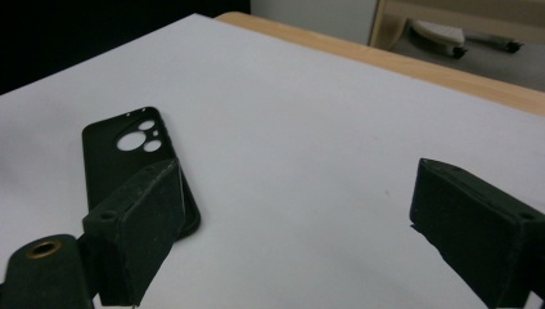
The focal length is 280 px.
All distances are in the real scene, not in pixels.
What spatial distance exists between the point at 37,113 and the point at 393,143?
39.4 cm

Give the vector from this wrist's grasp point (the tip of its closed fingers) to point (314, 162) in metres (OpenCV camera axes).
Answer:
(0.031, 0.002, 0.148)

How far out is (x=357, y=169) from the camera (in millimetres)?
254

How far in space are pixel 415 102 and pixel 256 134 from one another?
19.0 cm

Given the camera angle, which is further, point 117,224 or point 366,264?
point 366,264

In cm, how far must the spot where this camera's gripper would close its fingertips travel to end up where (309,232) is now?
11.4

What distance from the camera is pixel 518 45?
65.22 inches

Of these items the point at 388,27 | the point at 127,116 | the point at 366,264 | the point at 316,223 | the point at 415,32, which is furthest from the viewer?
the point at 415,32

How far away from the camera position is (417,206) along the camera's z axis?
0.096 meters

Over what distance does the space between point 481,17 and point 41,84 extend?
4.719 feet

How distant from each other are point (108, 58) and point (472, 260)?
0.480m

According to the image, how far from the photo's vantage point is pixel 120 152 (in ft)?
0.899

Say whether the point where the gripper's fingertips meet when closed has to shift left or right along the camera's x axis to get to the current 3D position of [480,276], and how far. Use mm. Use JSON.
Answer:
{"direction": "right", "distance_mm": 45}

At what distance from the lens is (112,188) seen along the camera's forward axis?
243 mm

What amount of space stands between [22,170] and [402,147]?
1.188 feet

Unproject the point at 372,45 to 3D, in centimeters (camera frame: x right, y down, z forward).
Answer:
(51.2, -55.2, 141.9)

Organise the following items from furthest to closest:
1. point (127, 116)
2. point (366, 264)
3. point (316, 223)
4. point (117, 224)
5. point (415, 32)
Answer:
point (415, 32) > point (127, 116) > point (316, 223) > point (366, 264) > point (117, 224)

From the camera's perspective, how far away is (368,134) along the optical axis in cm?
28.6

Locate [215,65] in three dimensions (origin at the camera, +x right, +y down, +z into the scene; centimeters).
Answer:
(-8.0, -12.5, 39.3)

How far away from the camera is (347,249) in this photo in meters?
0.201

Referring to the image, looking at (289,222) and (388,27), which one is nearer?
(289,222)

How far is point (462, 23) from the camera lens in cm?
116.1

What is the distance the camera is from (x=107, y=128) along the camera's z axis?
299 millimetres

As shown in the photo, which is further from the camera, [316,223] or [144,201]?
[316,223]

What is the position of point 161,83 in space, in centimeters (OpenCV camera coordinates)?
(-14.4, -9.2, 36.2)

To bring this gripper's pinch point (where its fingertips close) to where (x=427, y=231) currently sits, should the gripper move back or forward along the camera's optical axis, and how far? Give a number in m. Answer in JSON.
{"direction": "back", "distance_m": 0.021}

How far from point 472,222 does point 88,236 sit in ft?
0.313
